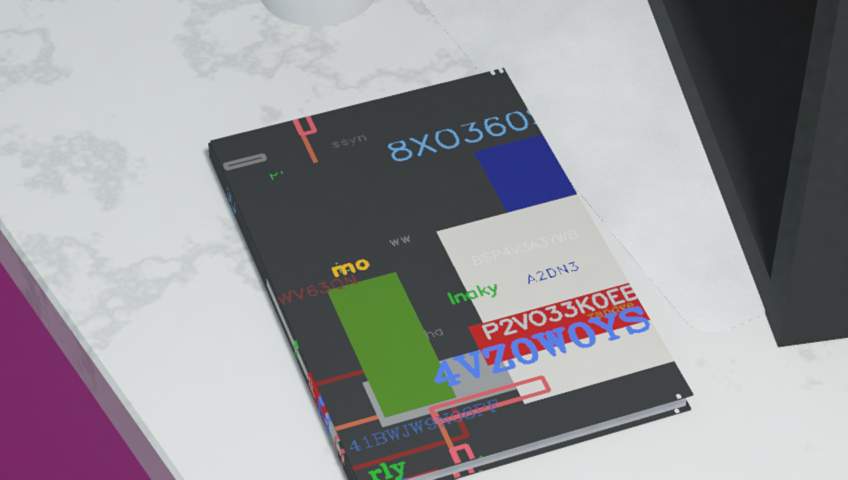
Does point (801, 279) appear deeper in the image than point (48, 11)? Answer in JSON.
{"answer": false}
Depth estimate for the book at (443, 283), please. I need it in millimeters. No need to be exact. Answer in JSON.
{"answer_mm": 837}
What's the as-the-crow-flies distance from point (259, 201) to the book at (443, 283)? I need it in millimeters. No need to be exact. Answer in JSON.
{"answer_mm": 82}
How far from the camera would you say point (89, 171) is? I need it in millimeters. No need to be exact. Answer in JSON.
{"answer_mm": 890}
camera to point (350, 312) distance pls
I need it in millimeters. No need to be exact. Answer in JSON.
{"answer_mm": 827}
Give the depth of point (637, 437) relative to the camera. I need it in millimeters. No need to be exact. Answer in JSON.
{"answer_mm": 799}
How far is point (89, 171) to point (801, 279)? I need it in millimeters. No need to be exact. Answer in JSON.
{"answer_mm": 284}
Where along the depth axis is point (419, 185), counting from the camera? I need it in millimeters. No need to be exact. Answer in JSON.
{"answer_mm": 872}
